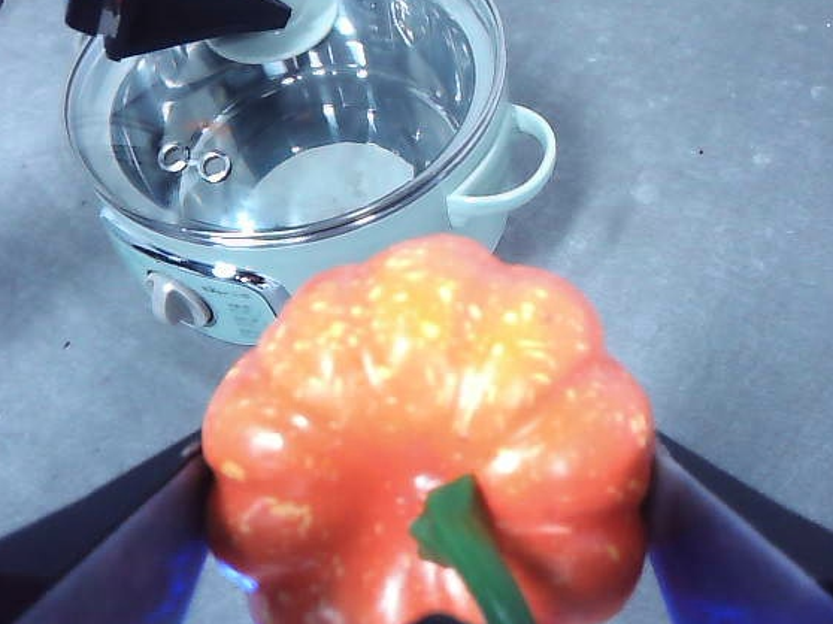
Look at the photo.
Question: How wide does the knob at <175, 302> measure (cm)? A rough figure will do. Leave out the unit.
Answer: 4

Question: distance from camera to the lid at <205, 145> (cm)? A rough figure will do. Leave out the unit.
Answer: 47

